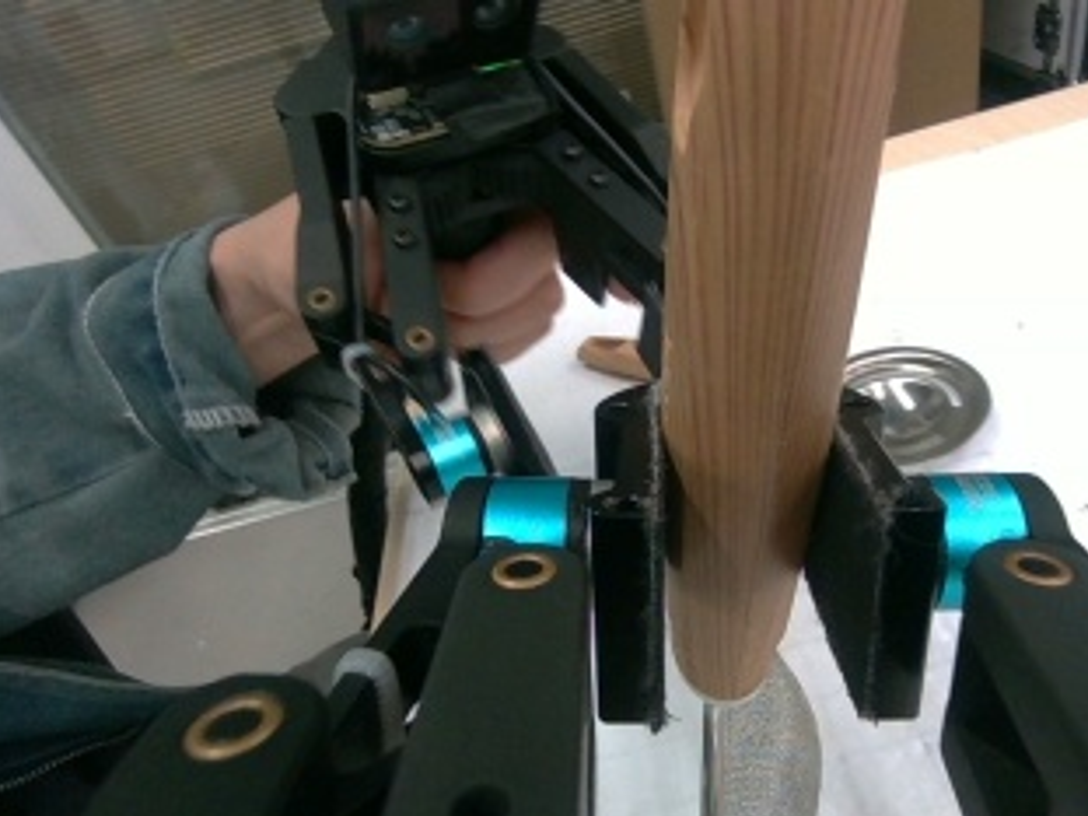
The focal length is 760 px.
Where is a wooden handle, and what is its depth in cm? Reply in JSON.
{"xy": [785, 68], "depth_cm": 6.3}
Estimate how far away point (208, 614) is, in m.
1.265
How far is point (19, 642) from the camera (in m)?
0.368
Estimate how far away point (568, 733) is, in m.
0.050
